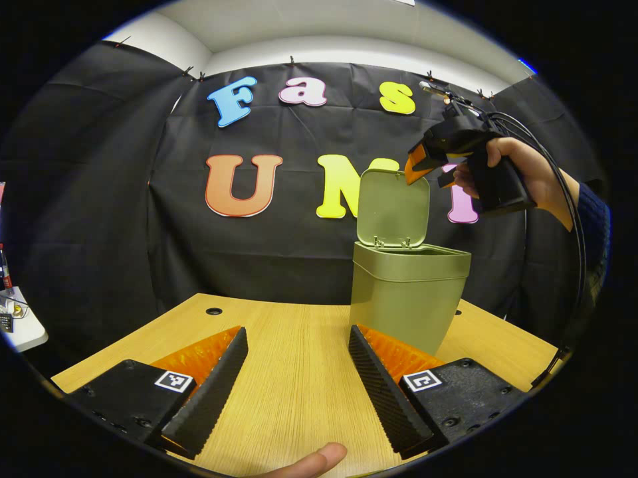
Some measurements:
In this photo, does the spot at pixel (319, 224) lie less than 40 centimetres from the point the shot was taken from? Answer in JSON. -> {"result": false}
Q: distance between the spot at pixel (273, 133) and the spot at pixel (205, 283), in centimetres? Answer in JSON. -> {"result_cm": 72.4}
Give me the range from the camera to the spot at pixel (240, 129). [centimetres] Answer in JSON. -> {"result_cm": 72.3}
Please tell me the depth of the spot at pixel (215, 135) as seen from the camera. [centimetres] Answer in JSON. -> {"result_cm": 70.2}
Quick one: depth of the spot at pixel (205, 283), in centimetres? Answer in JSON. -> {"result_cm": 70.2}
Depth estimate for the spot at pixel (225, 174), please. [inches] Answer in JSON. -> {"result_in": 28.0}
